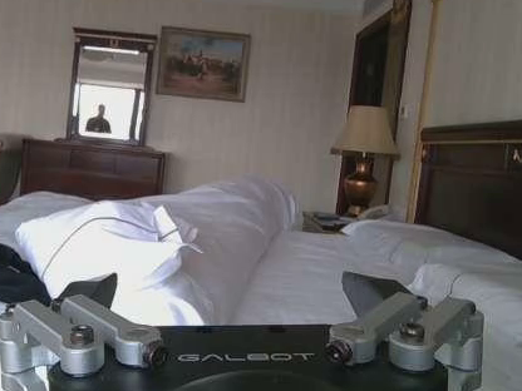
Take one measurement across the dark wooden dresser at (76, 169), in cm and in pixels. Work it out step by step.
Real span ~ 114.7 cm
Endpoints: (22, 165), (164, 177)
Span in the image = sqrt((164 - 22)**2 + (177 - 165)**2) = 143 px
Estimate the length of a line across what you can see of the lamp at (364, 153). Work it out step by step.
Real span ~ 55.1 cm
Endpoints: (353, 107), (374, 191)
Span in the image = sqrt((374 - 353)**2 + (191 - 107)**2) = 87 px
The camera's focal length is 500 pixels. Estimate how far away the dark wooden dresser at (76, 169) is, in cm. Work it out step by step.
Depth = focal length * real span / span in the image = 500 * 114.7 / 143 = 401.0 cm
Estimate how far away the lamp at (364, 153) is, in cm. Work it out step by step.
Depth = focal length * real span / span in the image = 500 * 55.1 / 87 = 316.7 cm
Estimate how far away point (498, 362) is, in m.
1.014
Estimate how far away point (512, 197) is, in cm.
192.9
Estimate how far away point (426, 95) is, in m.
2.879
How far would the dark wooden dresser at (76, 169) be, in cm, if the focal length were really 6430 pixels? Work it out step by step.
Depth = focal length * real span / span in the image = 6430 * 114.7 / 143 = 5157.5 cm
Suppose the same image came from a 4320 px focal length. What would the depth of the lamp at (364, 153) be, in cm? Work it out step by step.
Depth = focal length * real span / span in the image = 4320 * 55.1 / 87 = 2736.0 cm
